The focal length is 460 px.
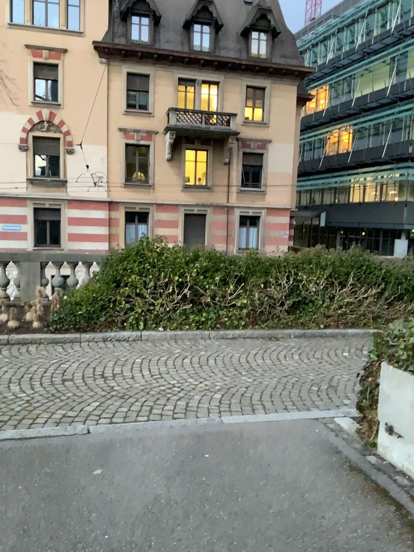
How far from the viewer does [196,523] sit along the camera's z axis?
2.32 metres

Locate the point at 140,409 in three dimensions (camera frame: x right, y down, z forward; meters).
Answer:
(-0.59, 1.25, 4.08)

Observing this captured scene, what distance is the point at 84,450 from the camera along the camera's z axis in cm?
315

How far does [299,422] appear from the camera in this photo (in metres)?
3.71

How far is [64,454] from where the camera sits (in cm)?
309

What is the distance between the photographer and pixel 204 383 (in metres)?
4.68

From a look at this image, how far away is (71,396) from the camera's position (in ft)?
14.2

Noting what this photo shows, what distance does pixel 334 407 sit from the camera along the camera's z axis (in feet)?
14.4

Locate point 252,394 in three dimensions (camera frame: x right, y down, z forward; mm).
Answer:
(463, 1250, 4574)

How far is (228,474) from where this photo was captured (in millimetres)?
2926

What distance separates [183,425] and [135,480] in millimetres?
890

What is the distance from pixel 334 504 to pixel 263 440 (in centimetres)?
81

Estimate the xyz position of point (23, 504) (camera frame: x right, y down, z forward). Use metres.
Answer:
(-1.00, 1.29, 2.50)

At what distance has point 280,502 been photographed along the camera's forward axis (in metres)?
2.62
